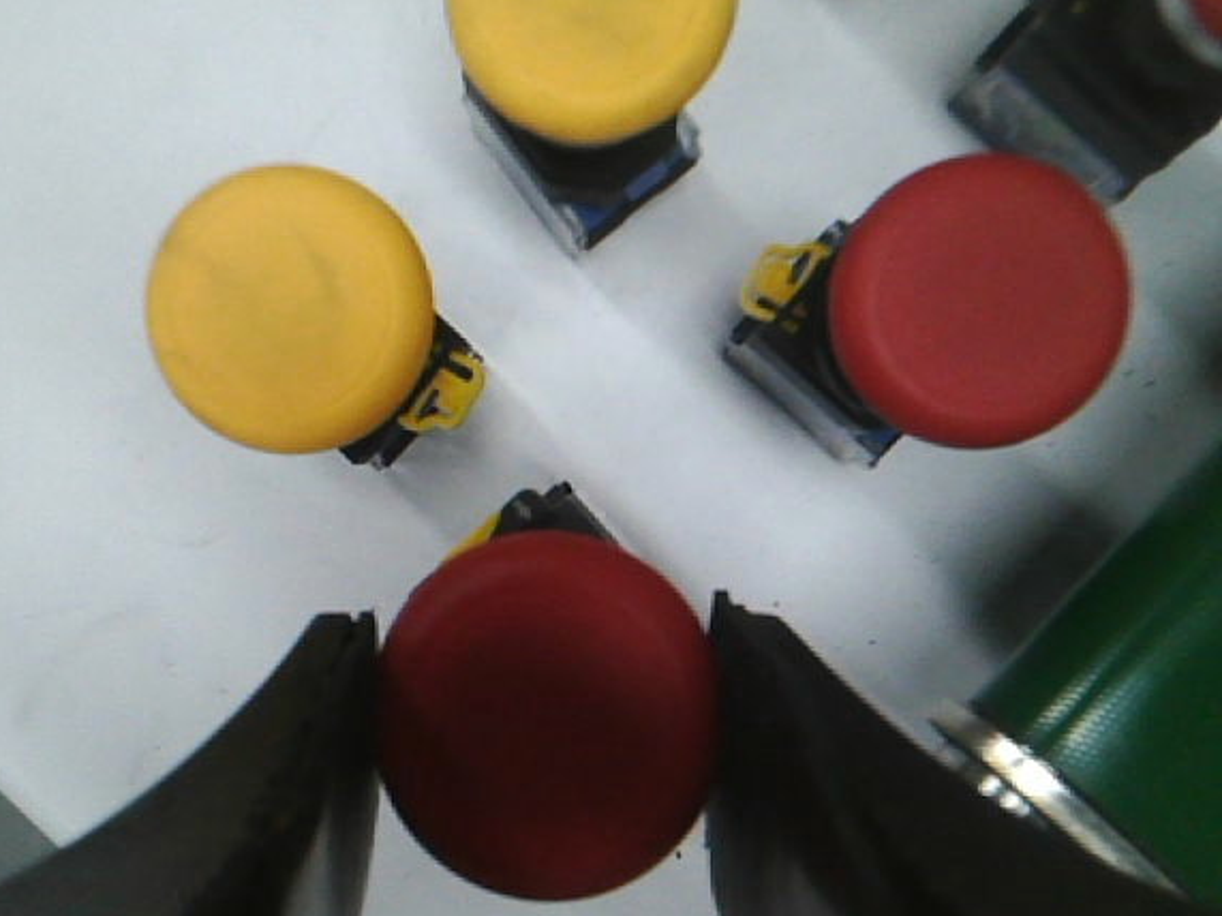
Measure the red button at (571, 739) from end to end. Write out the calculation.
Actual size: about 3.9 cm
Opposite edges: (417, 585), (678, 846)
Size in the image = sqrt((678 - 417)^2 + (846 - 585)^2) = 369 px
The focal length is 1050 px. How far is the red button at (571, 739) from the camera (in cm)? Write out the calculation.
Distance = focal length * actual size / size in the image = 1050 * 3.9 / 369 = 11.1 cm
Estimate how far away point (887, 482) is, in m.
0.212
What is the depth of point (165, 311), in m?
0.139
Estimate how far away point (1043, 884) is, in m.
0.069
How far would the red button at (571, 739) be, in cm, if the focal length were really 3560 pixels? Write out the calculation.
Distance = focal length * actual size / size in the image = 3560 * 3.9 / 369 = 37.6 cm
